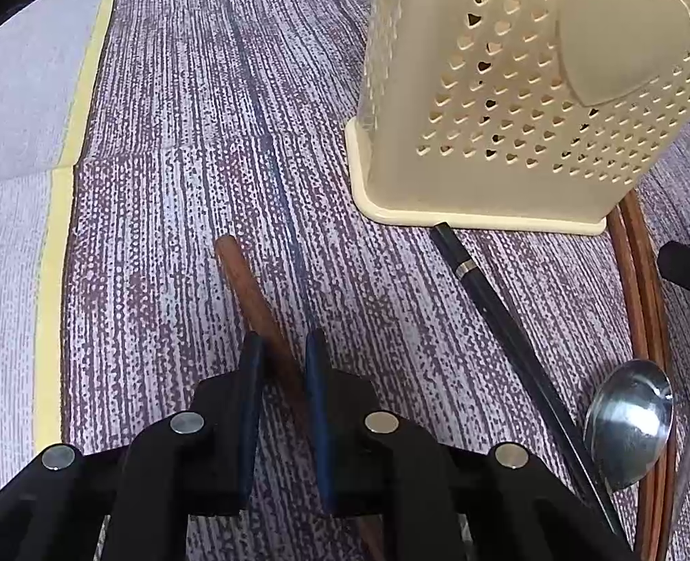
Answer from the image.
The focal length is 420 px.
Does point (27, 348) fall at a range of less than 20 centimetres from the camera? yes
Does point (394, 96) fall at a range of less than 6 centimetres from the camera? no
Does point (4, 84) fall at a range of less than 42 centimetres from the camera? yes
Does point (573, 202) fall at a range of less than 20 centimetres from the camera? yes
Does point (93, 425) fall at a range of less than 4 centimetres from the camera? no
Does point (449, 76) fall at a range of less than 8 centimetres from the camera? no
